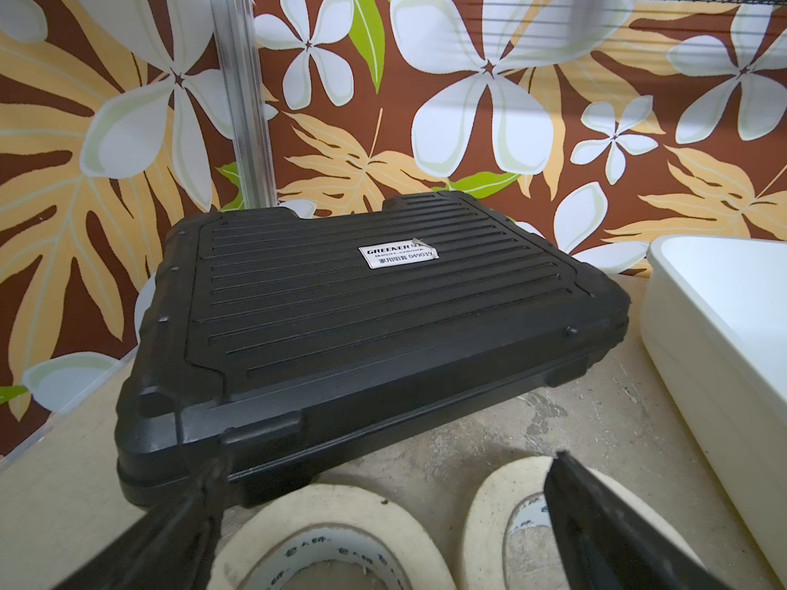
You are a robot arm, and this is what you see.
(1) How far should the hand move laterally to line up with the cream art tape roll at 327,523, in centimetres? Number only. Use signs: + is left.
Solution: 3.3
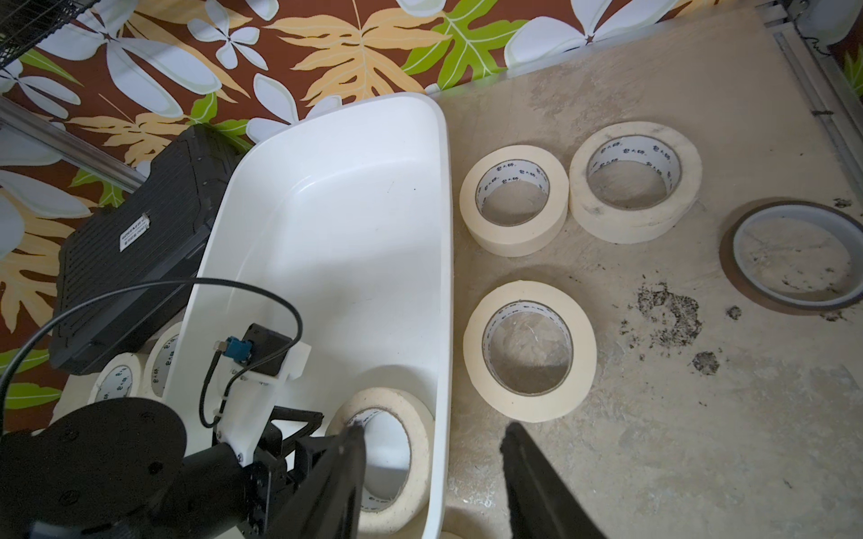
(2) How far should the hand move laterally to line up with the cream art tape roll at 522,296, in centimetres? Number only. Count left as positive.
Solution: -8.9
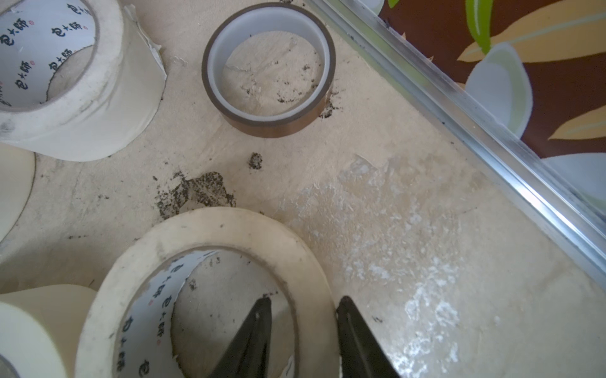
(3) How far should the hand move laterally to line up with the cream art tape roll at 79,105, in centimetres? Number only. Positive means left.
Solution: 12.9
